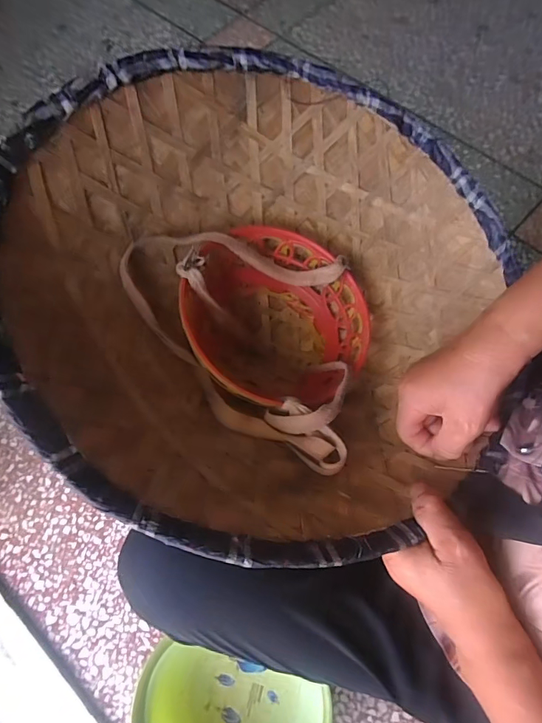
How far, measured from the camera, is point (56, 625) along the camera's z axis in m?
0.702

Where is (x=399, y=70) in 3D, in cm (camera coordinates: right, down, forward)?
(32.6, -70.9, 110.3)

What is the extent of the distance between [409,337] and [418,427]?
0.125m

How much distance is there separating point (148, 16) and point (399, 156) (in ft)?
3.941

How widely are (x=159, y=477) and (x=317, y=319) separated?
0.834 feet

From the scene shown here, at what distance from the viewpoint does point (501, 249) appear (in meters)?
0.395

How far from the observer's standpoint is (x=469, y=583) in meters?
0.254

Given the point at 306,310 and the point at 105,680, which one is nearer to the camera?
the point at 306,310

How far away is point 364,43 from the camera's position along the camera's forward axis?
117.2cm

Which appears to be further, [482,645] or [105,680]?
[105,680]

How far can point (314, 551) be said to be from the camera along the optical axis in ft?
0.879

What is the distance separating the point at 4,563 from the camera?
755mm

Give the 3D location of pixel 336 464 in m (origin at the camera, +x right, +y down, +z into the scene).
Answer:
(0.054, 0.084, 0.335)

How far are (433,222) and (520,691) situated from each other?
39.5 cm

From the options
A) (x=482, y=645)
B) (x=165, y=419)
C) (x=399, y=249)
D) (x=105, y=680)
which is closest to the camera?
(x=482, y=645)

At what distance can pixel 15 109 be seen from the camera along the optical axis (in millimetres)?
1219

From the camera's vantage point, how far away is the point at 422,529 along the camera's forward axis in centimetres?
28.6

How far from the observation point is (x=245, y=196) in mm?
447

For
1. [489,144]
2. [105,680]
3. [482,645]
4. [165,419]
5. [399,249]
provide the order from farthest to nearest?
[489,144], [105,680], [399,249], [165,419], [482,645]

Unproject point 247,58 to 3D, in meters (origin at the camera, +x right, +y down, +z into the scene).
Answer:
(-0.017, -0.258, 0.400)

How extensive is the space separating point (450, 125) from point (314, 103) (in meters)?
0.799

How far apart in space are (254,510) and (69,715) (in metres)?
0.637
